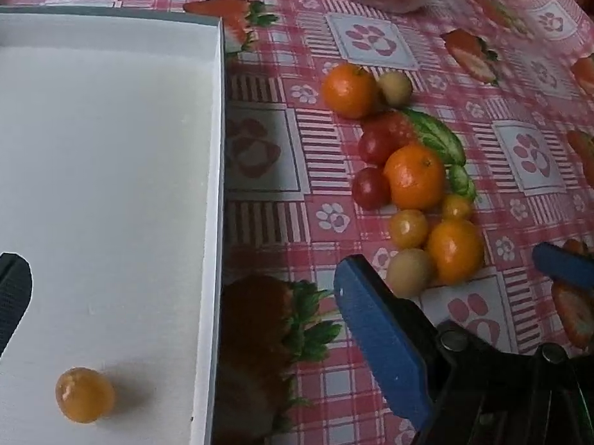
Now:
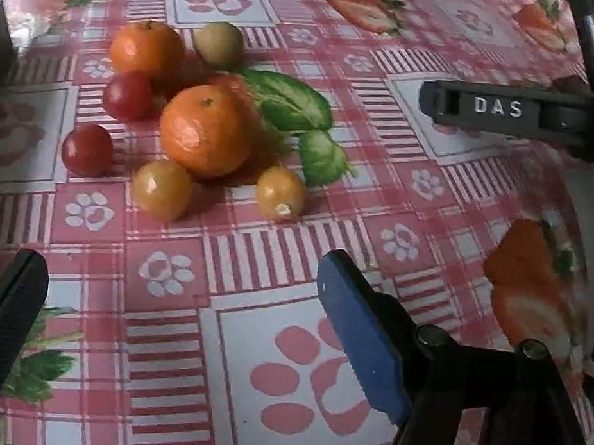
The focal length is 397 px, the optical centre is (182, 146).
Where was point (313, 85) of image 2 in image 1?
[450, 128]
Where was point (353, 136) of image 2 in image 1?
[477, 171]
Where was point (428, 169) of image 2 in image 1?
[519, 199]
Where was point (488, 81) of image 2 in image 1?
[554, 130]
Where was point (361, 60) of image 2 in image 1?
[476, 107]
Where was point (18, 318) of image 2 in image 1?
on the gripper
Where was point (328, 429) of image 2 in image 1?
hidden
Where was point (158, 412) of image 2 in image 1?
hidden
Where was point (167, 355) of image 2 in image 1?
hidden
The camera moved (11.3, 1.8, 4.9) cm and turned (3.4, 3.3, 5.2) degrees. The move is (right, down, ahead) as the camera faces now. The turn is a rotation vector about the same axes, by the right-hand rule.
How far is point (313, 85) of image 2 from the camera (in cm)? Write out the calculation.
Same point in image 1: (450, 128)
Lens distortion: too large to triangulate
Depth ≈ 21.4 cm
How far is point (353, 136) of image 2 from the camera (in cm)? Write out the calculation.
Same point in image 1: (477, 171)
Lens distortion: too large to triangulate
Depth ≈ 18.8 cm
